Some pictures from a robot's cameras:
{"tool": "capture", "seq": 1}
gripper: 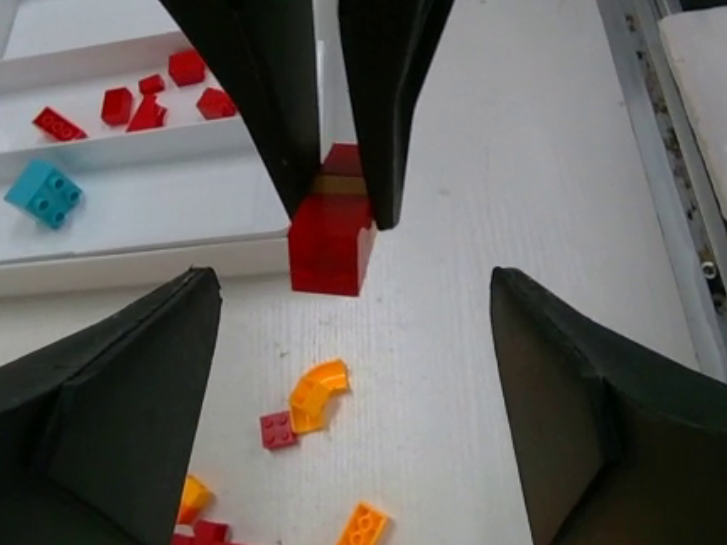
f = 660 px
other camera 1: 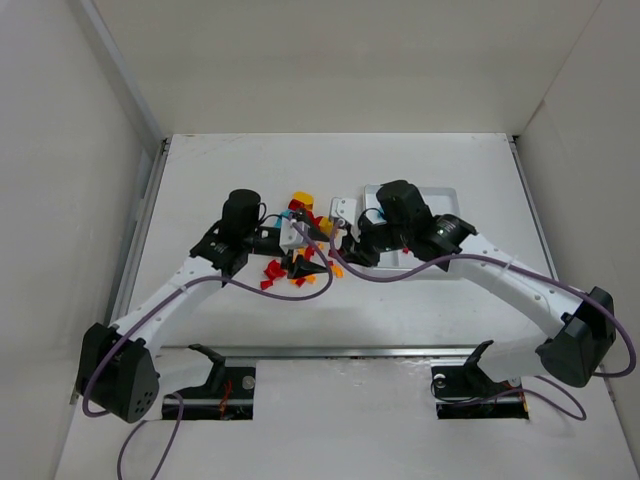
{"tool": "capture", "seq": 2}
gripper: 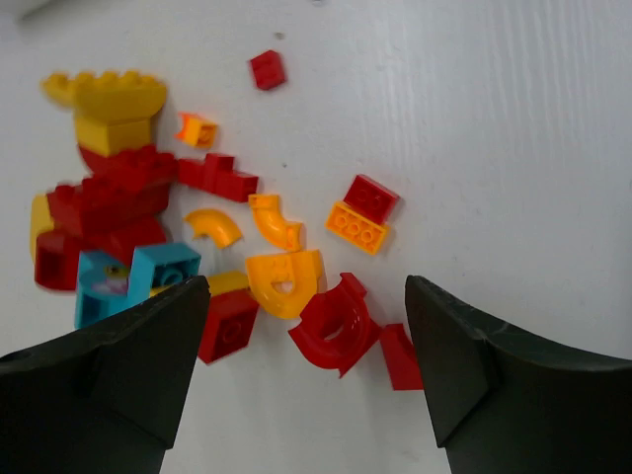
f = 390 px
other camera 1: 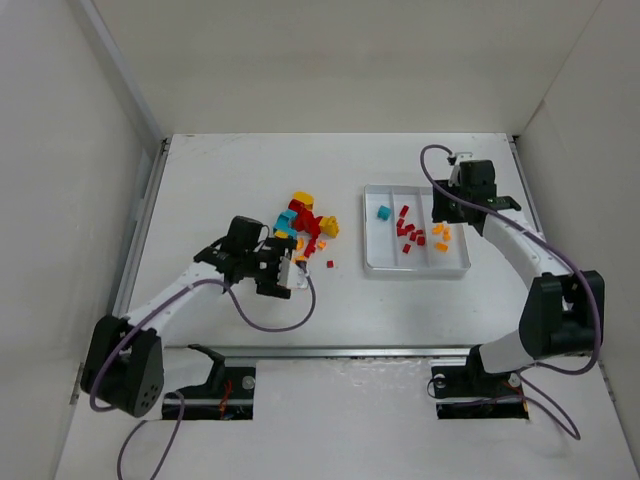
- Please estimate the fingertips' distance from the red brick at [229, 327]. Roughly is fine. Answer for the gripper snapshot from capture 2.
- The fingertips are 3 inches from the red brick at [229, 327].
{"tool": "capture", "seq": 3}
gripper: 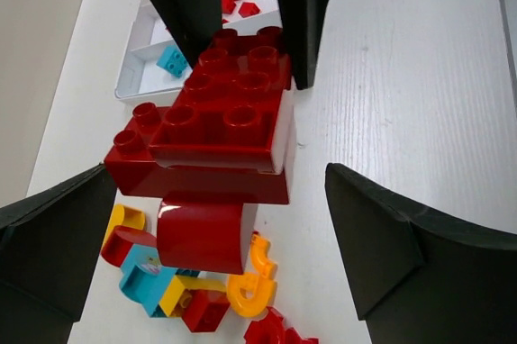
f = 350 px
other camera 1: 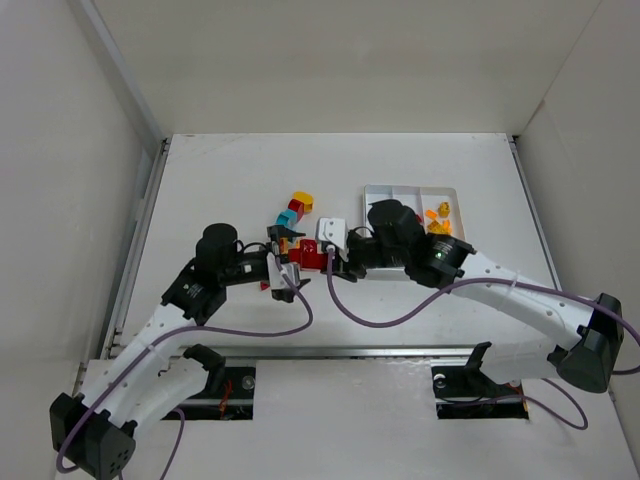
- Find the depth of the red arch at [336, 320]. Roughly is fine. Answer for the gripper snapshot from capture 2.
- About 8 inches from the camera.
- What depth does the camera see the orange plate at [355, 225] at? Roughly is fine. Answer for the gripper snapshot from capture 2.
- The camera is 8 inches from the orange plate at [355, 225].
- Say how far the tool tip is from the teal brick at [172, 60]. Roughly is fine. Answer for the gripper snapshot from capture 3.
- Looks like 14 inches.
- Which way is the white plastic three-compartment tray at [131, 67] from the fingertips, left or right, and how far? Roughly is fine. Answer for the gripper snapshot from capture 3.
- 6 inches left, roughly.
